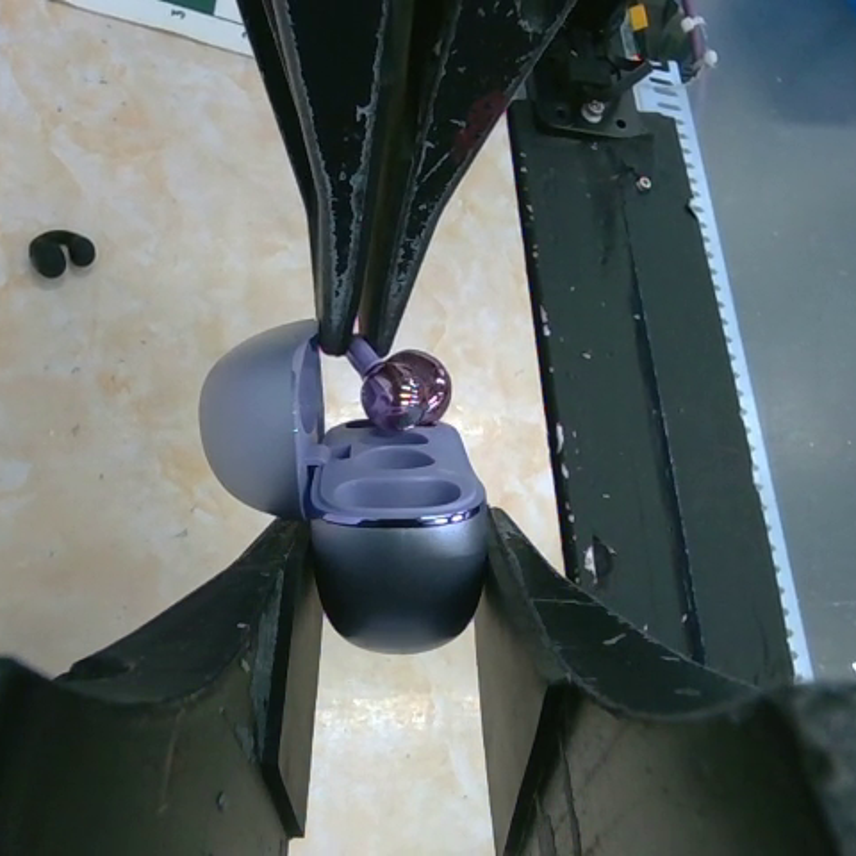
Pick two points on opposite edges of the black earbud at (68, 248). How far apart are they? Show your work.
Real size ≈ 2.6 cm
Opposite edges: (31, 261), (90, 241)
Apparent size = √((90 − 31)² + (261 − 241)²) = 62 px
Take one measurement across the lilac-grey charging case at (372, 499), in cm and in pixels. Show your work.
Real size ≈ 5.5 cm
Opposite edges: (248, 341), (468, 622)
Apparent size = √((468 − 248)² + (622 − 341)²) = 357 px
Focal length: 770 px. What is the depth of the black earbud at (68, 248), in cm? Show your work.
Distance = focal length × real size / apparent size = 770 × 2.6 / 62 = 32.3 cm
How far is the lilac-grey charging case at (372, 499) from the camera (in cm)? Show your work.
Distance = focal length × real size / apparent size = 770 × 5.5 / 357 = 11.9 cm
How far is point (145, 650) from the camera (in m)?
0.08
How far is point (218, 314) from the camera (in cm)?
35.6
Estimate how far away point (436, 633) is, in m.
0.12
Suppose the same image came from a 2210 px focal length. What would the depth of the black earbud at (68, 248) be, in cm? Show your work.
Distance = focal length × real size / apparent size = 2210 × 2.6 / 62 = 92.7 cm
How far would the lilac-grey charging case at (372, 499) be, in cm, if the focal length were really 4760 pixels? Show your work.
Distance = focal length × real size / apparent size = 4760 × 5.5 / 357 = 73.3 cm
